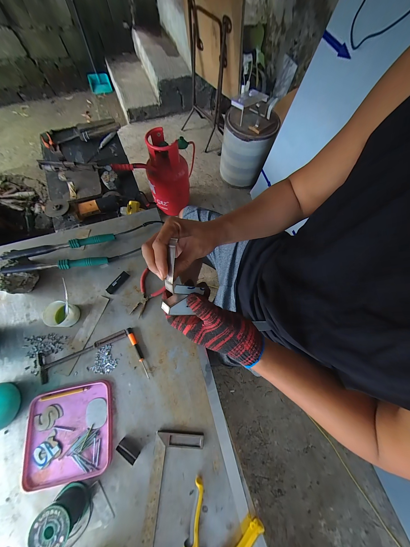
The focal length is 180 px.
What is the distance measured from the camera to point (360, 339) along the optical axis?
0.214 meters

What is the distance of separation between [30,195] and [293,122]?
197.3 cm

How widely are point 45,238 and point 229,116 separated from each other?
1.480 m

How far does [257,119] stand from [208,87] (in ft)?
3.741

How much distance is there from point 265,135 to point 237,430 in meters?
1.963

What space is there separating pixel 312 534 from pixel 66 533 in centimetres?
130.1

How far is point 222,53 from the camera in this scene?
136.2 cm

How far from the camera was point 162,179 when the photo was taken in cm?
118.7

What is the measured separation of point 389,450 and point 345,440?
4.6cm

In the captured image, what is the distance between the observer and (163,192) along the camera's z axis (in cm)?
129.9

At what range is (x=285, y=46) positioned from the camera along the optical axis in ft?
5.629

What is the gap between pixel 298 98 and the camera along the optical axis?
0.999 meters

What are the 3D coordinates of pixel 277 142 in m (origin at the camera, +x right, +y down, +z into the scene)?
(0.493, -0.897, 1.237)

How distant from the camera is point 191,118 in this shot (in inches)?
80.43

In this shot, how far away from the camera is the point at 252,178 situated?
5.269 ft

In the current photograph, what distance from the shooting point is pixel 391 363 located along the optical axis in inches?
7.27

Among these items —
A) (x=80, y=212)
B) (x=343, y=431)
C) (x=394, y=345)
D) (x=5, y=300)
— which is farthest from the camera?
(x=80, y=212)

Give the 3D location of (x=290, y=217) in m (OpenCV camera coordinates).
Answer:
(0.184, -0.122, 0.391)

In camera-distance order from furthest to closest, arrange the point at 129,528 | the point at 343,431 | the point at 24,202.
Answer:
1. the point at 24,202
2. the point at 129,528
3. the point at 343,431

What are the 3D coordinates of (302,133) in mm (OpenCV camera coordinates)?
(611, -876, 1130)

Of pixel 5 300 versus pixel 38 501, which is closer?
pixel 38 501

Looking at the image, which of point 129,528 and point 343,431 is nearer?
point 343,431

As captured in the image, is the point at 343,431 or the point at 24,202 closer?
the point at 343,431
